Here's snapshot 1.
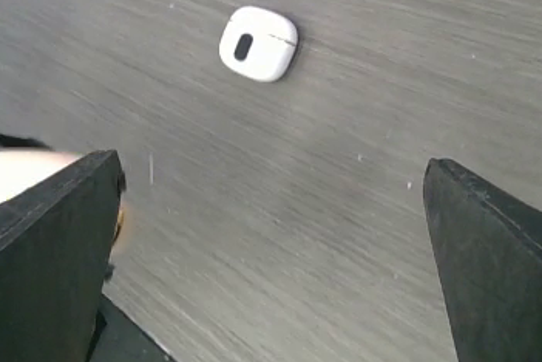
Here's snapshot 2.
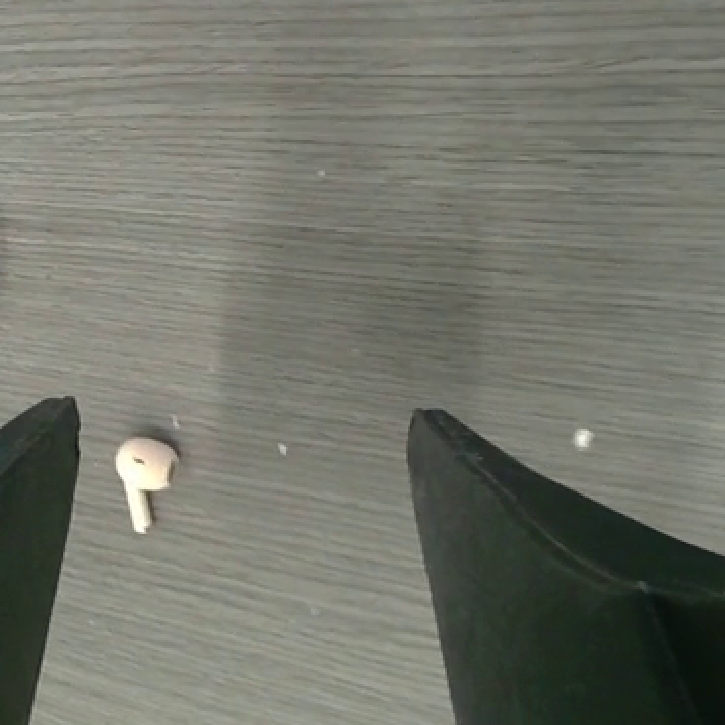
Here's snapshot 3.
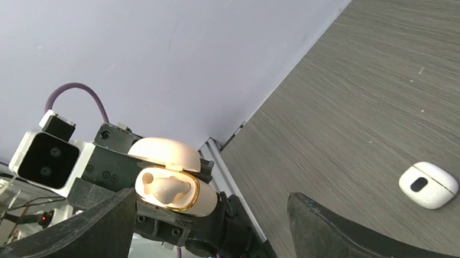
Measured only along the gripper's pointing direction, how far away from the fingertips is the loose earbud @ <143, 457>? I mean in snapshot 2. 3.9cm.
